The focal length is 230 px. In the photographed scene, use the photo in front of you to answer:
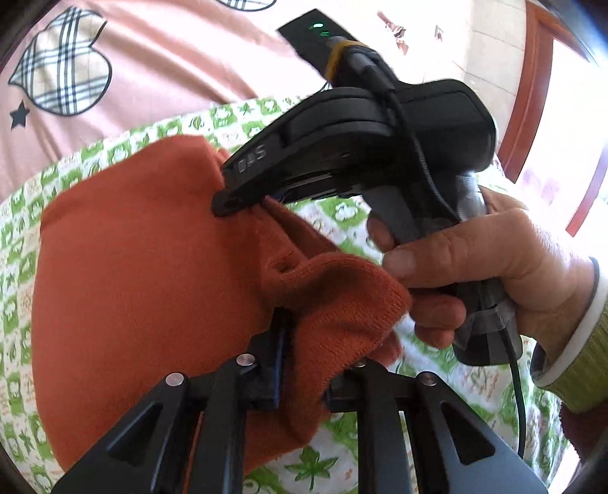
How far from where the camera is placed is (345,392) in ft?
0.227

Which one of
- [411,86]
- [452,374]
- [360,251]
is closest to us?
[411,86]

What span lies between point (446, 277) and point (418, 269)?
12 millimetres

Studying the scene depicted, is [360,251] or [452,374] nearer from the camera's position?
[452,374]

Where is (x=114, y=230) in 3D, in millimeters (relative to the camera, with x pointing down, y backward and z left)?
(-19, -137, 140)

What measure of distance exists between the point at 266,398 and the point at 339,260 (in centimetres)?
5.5

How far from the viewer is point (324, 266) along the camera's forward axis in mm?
89

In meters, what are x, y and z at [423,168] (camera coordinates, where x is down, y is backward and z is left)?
(-0.029, -0.068, -0.042)

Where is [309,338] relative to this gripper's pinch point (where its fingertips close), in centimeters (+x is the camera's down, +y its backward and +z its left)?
(-0.2, 4.1, -0.4)

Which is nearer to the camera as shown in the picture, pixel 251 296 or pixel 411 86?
pixel 411 86

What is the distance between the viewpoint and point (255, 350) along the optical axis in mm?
87

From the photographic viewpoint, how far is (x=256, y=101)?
318 mm

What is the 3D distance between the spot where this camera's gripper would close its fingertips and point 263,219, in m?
0.063

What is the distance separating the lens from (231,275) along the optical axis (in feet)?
0.443

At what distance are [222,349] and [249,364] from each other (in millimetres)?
47

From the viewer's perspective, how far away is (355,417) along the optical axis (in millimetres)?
110

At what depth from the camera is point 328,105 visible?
0.065 meters

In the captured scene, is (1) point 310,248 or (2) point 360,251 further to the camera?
(2) point 360,251

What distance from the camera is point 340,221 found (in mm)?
217

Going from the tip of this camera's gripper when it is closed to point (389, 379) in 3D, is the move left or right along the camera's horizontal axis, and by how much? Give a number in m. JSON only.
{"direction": "right", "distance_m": 0.030}

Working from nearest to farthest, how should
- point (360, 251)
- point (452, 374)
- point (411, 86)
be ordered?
point (411, 86), point (452, 374), point (360, 251)

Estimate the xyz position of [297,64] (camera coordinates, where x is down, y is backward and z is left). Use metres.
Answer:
(-0.365, -0.340, 0.002)

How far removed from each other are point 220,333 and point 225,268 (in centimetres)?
3.9

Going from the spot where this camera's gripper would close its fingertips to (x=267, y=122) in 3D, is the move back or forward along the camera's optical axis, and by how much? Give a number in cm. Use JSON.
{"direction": "forward", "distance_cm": 18.9}

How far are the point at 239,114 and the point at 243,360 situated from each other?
1.132 ft

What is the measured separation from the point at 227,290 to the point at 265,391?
7.4 cm

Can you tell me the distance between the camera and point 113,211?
0.146 meters
